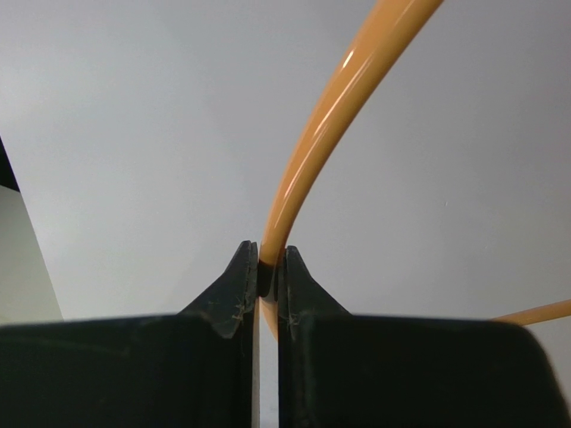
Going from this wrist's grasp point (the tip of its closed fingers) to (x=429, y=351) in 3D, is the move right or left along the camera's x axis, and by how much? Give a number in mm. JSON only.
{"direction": "right", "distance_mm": 18}

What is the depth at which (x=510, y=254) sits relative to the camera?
32.8cm

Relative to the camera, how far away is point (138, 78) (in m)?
0.342

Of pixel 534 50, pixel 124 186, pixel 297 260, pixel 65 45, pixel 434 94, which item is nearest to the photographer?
pixel 297 260

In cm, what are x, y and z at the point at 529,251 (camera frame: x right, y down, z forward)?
(20.2, 3.1, 32.1)

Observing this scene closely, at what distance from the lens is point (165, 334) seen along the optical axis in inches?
1.32

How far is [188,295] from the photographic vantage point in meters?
0.509

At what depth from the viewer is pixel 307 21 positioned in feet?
0.889

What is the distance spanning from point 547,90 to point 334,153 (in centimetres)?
15.1

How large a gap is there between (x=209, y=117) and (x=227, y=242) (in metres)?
0.146

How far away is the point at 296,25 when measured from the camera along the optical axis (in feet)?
0.901

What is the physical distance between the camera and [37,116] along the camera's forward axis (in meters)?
0.405

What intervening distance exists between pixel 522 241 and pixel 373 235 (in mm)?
119

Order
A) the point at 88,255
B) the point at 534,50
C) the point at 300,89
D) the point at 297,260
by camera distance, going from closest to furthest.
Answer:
the point at 297,260, the point at 534,50, the point at 300,89, the point at 88,255

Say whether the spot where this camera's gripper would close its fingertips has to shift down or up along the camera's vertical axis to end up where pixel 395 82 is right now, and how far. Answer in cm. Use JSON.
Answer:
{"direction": "up", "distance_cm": 11.1}

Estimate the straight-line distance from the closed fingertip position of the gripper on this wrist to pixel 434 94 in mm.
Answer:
195

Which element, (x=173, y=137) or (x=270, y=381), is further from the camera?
(x=270, y=381)

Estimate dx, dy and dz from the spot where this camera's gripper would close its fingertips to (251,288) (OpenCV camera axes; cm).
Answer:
(-0.4, 0.3, -4.7)

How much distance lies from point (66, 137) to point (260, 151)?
0.754ft

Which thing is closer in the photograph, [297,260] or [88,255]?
[297,260]

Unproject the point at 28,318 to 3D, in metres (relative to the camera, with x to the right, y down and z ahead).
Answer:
(-0.857, 0.348, 1.239)

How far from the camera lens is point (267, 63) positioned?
0.978 feet

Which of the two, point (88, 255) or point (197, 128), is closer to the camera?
point (197, 128)

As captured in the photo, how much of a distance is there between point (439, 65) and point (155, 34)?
0.223 metres

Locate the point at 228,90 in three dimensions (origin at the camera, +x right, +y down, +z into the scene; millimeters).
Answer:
(-49, -105, 322)

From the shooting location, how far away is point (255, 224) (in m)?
0.401

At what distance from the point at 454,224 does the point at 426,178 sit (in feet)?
0.165
